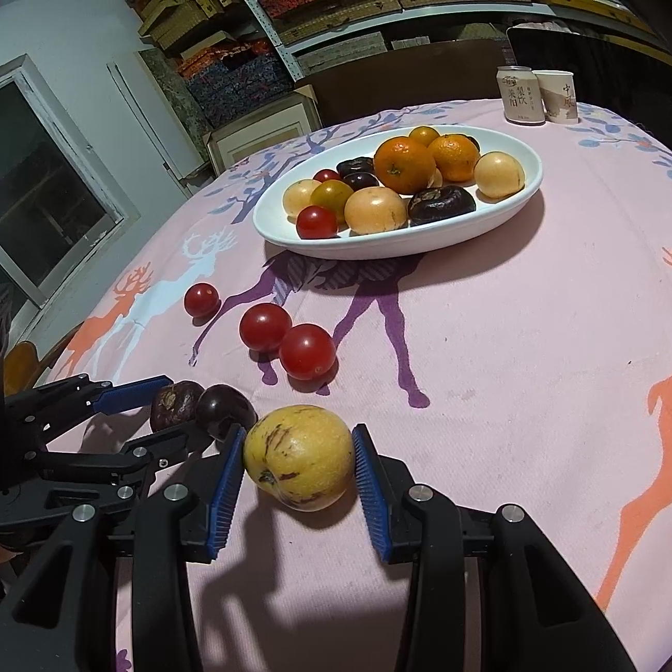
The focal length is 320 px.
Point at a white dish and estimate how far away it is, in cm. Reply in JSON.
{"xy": [485, 211], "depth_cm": 13.8}
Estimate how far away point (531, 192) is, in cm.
13.6
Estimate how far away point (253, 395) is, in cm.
18.1
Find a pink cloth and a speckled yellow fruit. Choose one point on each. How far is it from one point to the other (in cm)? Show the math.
Pink cloth: pixel (520, 362), depth ≈ 12.1 cm
Speckled yellow fruit: pixel (299, 456), depth ≈ 9.9 cm
Difference in the image plane ≈ 10.5 cm
Depth difference = 12.1 - 9.9 = 2.2 cm
Distance = √(difference in the image plane² + depth difference²) = √(10.5² + 2.2²) = 10.7 cm
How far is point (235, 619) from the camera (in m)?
0.10
